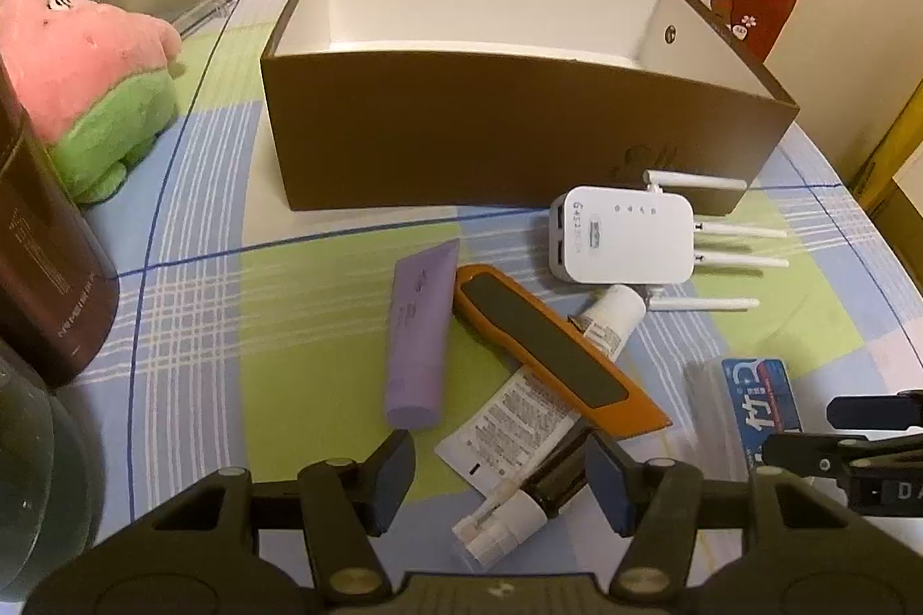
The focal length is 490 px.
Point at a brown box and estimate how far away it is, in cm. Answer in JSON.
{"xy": [427, 72], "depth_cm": 23.0}
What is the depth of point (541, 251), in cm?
32.0
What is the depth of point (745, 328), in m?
0.312
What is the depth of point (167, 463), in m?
0.207
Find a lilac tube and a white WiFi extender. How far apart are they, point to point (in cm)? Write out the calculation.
Lilac tube: pixel (423, 278), depth ≈ 27.1 cm
White WiFi extender: pixel (629, 236), depth ≈ 28.1 cm
Offset across the image ≈ 12.2 cm
Depth offset = 28.1 - 27.1 = 1.0 cm
Straight-line distance = sqrt(offset across the image^2 + depth offset^2) = sqrt(12.2^2 + 1.0^2) = 12.2 cm
